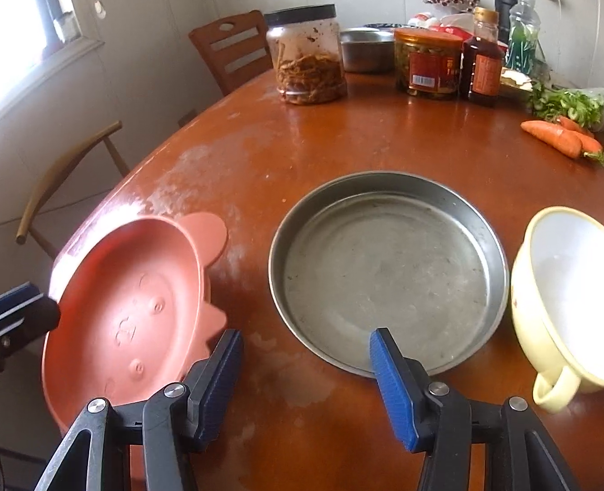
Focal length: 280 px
(1) Is the spot at (444, 305) or is the spot at (506, 108) the farther one from the camera?
A) the spot at (444, 305)
B) the spot at (506, 108)
Solution: B) the spot at (506, 108)
(2) What's the camera's distance to the spot at (210, 273)?
A) 18.6cm
B) 9.1cm
C) 78.5cm
D) 38.2cm
Solution: A) 18.6cm
(3) Relative to the camera, is the spot at (514, 391) nearer than the spot at (438, 485)?
A) No
B) Yes
Solution: A) No
(4) What is the distance between the spot at (514, 391) and the spot at (529, 294), measured point to point?
A) 0.8cm
B) 5.7cm
C) 1.5cm
D) 3.0cm
Solution: B) 5.7cm
